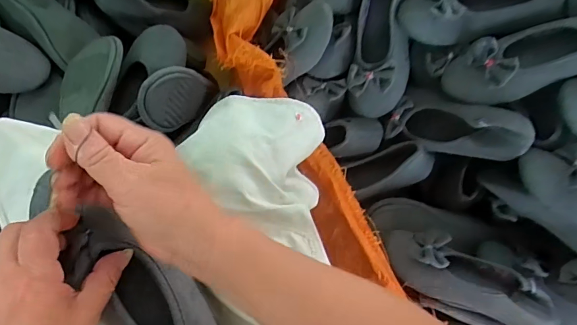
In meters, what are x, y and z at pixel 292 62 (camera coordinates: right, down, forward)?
(0.000, -0.163, 0.705)

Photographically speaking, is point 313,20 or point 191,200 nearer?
point 191,200

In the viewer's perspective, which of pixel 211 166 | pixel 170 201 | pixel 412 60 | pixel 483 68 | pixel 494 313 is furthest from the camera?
pixel 412 60

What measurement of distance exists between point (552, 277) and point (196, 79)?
2.051 ft

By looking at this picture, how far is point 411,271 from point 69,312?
499 mm

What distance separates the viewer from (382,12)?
2.409 feet

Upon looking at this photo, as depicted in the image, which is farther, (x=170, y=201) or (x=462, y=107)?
(x=462, y=107)

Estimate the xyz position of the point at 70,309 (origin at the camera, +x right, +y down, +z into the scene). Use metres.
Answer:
(-0.151, 0.101, 0.258)

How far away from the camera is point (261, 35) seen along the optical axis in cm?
76.8

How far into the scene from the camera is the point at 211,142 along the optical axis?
0.396 metres

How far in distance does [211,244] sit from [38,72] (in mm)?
532

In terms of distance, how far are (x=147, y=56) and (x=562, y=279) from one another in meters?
0.728

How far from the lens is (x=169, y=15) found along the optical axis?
0.765 metres

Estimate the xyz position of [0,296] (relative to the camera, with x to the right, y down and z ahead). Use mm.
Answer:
(-184, 85, 234)

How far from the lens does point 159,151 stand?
265mm

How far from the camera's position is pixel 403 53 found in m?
0.733

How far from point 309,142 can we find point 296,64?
295mm

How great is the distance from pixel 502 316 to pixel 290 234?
39.6cm

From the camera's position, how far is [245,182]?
0.380 metres

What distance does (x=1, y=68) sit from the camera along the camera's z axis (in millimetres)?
583

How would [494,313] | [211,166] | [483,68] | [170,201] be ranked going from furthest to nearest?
[483,68] → [494,313] → [211,166] → [170,201]

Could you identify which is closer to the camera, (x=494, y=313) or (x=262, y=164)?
(x=262, y=164)

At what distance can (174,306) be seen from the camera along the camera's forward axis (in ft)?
1.050
